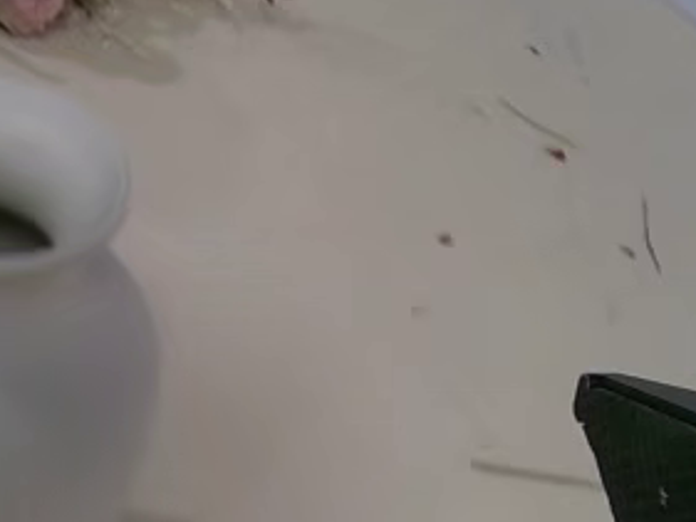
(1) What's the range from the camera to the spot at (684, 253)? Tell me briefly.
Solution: 43.5 cm.
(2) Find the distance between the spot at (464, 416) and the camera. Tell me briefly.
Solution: It's about 31.6 cm away.
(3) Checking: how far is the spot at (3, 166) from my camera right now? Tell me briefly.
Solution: 15.2 cm.
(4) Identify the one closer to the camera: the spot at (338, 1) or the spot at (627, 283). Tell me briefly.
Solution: The spot at (627, 283) is closest.
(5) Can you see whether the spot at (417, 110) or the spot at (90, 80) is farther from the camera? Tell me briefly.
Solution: That's the spot at (417, 110).
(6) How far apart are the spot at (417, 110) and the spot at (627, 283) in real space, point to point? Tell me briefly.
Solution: approx 12.0 cm
